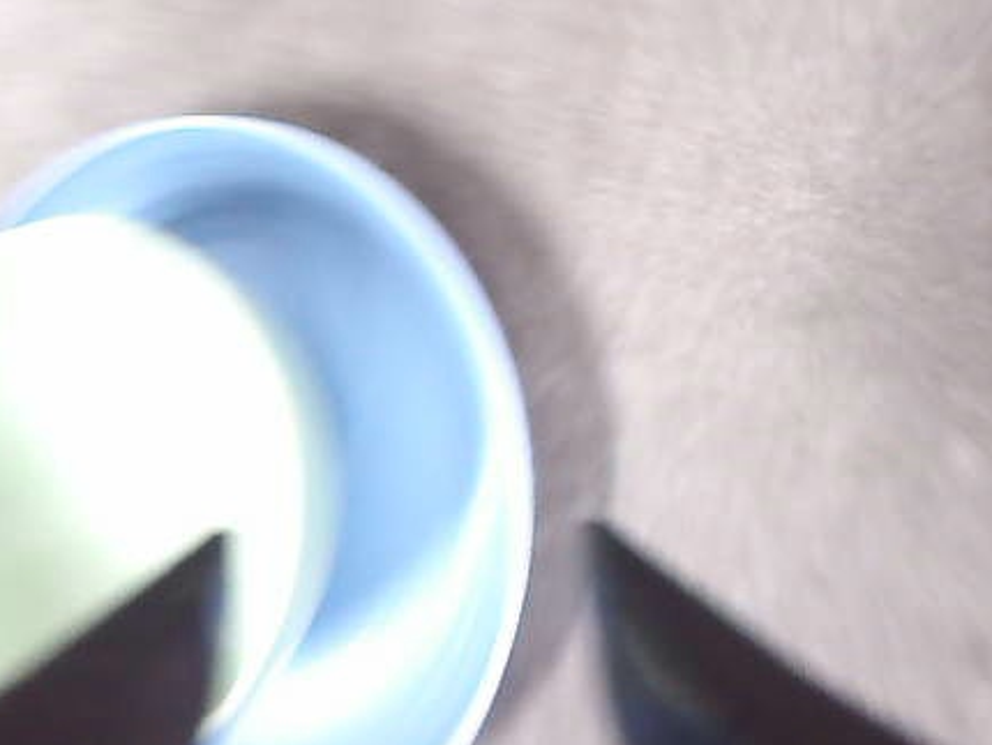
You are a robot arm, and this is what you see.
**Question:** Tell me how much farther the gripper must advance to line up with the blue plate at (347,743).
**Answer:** 9.7 cm more.

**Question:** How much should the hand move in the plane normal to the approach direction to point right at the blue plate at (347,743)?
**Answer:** It's 1.5 cm to the left and 12.1 cm down in the gripper's frame.

